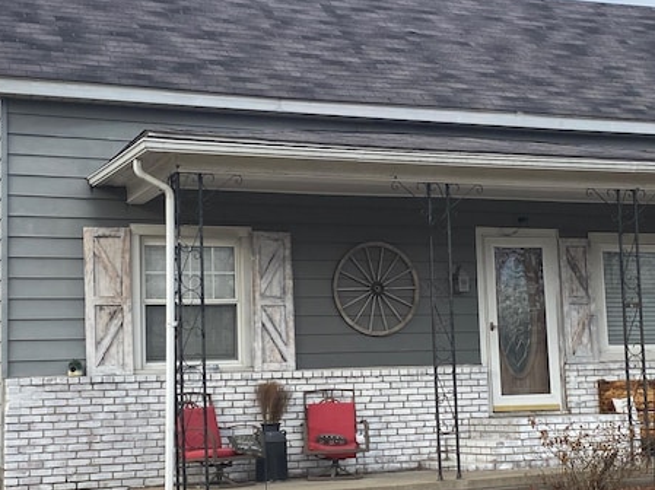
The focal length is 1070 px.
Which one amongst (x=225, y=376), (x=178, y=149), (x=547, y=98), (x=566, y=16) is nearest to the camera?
(x=178, y=149)

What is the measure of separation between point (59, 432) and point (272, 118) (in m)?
3.57

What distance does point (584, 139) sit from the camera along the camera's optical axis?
1166cm

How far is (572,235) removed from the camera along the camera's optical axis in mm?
11287

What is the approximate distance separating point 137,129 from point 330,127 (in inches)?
75.5

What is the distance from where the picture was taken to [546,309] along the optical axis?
36.6 ft

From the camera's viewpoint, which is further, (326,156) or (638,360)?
(638,360)

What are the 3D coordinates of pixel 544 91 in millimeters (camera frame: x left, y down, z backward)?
(-2410, -1707, -11872)

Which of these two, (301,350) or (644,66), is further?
(644,66)

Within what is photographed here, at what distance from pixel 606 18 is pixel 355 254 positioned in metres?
6.21

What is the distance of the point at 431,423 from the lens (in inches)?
411

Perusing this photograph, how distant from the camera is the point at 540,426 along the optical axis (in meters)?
9.97

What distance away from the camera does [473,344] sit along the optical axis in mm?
10776

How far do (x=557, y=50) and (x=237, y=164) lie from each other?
5945 millimetres

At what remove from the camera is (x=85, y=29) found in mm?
10631

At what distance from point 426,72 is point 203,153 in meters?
4.05

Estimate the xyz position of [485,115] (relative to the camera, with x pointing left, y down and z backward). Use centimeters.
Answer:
(-163, -133, -1108)

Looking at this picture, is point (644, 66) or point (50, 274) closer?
point (50, 274)

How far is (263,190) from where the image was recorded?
395 inches

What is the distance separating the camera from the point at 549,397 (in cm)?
1102

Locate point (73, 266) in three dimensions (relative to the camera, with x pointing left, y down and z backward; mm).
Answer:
(2229, 187, -9522)

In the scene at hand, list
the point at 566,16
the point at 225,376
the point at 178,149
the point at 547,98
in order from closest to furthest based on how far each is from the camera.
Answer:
the point at 178,149 < the point at 225,376 < the point at 547,98 < the point at 566,16

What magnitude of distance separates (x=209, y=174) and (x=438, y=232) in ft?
9.39
